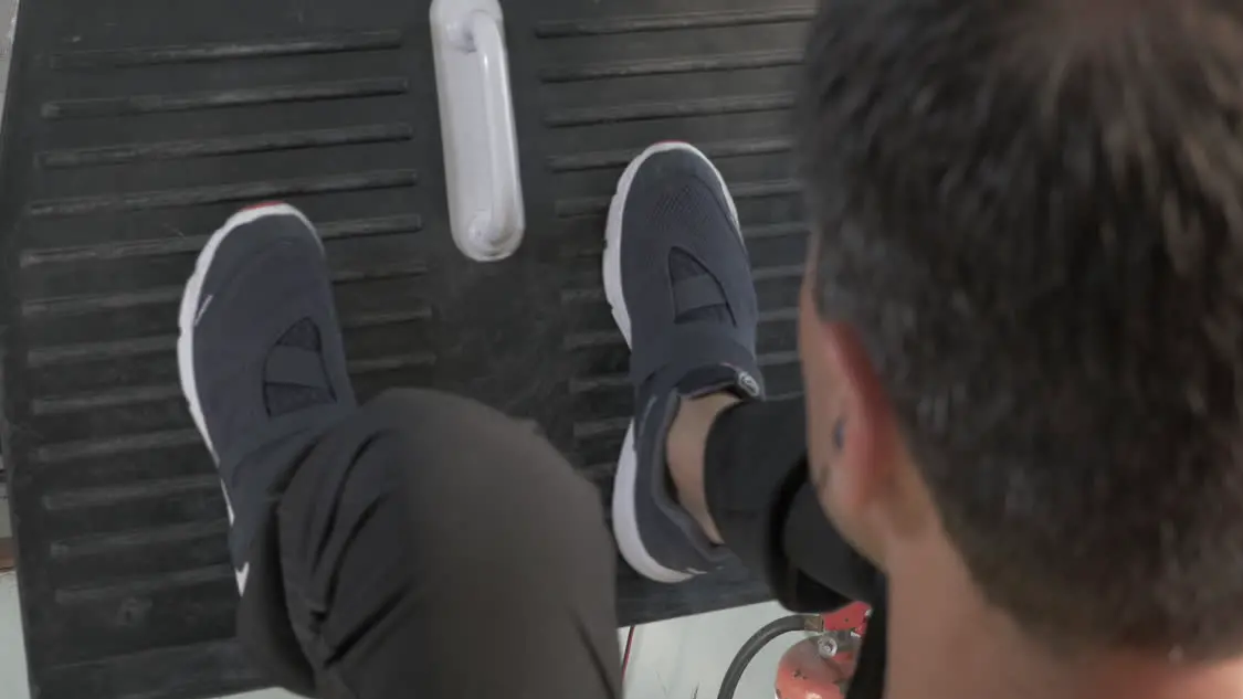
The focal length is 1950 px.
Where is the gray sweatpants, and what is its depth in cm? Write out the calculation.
Location: (490, 592)
Endpoints: (248, 643), (824, 523)
Size in the image = √((824 - 248)² + (643 - 523)²) = 588 px
Physical size ≈ 30.2 cm
Depth = focal length · physical size / size in the image = 1950 · 30.2 / 588 = 100.2 cm
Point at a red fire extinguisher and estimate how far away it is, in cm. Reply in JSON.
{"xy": [799, 675], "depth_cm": 141.0}
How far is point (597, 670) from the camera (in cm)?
99.5
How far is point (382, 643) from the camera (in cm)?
98.3
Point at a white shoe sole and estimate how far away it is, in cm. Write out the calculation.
Location: (625, 328)
Endpoints: (634, 567), (651, 146)
Size in the image = √((651 - 634)² + (567 - 146)²) = 421 px
Physical size ≈ 28.3 cm
Depth = focal length · physical size / size in the image = 1950 · 28.3 / 421 = 131.1 cm
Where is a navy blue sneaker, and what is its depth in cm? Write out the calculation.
Location: (676, 338)
Endpoints: (663, 580), (681, 144)
Size in the image = √((681 - 663)² + (580 - 144)²) = 436 px
Physical size ≈ 29.4 cm
Depth = focal length · physical size / size in the image = 1950 · 29.4 / 436 = 131.5 cm
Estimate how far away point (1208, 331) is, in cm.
74.8
